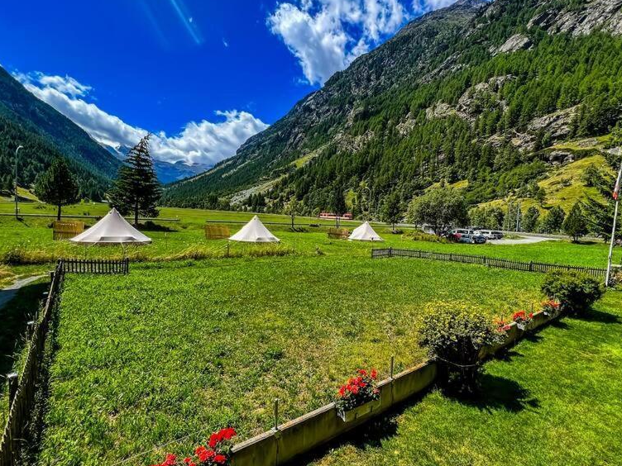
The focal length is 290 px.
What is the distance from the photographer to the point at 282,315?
1278 cm

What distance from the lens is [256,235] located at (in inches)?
1027

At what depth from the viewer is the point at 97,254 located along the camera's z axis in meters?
24.7

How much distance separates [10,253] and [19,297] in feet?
30.4

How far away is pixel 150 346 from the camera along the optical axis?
31.0 ft

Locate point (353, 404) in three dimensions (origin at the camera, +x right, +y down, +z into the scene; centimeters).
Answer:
(89, 355, 595)

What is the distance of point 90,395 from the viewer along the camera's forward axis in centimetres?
691

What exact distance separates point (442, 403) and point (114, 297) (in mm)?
14391

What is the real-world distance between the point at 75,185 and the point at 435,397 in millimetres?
59558

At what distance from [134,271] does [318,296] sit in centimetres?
1305

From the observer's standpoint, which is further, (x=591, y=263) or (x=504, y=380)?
(x=591, y=263)

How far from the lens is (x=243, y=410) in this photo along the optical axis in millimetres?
6543

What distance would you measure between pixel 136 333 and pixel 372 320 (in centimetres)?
901

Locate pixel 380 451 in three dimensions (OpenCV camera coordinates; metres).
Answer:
(1.38, 4.34, 5.69)

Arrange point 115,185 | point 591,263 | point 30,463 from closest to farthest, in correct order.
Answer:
point 30,463
point 591,263
point 115,185

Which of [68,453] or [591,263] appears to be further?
[591,263]

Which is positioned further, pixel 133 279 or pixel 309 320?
pixel 133 279

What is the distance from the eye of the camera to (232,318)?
12.2m

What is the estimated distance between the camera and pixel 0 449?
3651 mm

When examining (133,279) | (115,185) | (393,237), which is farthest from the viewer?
(393,237)

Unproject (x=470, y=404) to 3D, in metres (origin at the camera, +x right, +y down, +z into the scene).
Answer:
(4.09, 4.40, 7.27)

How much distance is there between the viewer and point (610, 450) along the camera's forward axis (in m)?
5.76

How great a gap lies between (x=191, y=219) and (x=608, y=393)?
68.5 metres
